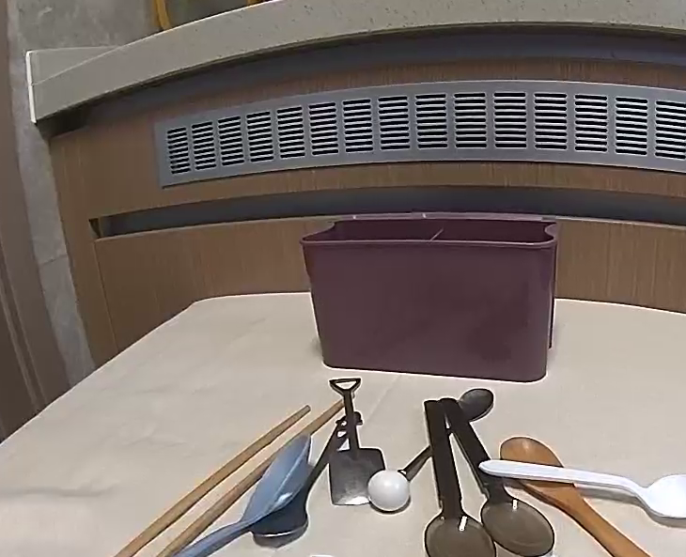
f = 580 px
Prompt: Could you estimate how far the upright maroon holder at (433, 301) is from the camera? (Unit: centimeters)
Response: 41 centimeters

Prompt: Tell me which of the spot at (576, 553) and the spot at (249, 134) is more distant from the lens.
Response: the spot at (249, 134)

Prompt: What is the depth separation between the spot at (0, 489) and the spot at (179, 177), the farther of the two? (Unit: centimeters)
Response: 33 centimeters

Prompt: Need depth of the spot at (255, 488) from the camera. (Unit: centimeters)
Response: 31 centimeters

